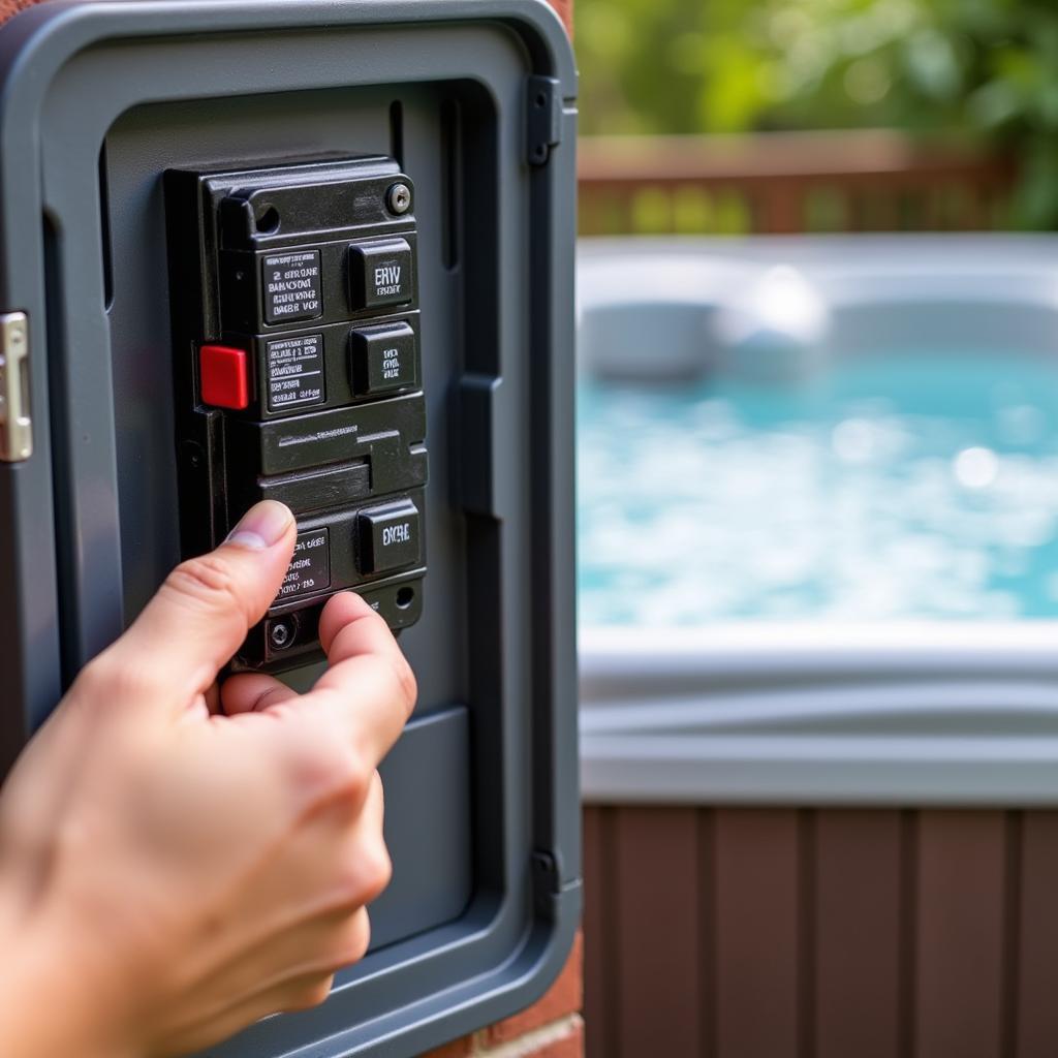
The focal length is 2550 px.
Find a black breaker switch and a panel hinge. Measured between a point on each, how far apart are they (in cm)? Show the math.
Black breaker switch: at (301, 381), depth ≈ 85.6 cm
Panel hinge: at (541, 118), depth ≈ 93.7 cm
Difference in the image plane ≈ 13.0 cm
Depth difference = 93.7 − 85.6 = 8.1 cm
Total distance = √(difference in the image plane² + depth difference²) = √(13.0² + 8.1²) = 15.3 cm
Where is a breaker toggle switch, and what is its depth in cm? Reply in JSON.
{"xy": [390, 536], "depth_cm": 89.9}
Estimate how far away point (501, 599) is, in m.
0.981
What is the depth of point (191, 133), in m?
0.842
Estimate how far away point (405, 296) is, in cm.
88.6
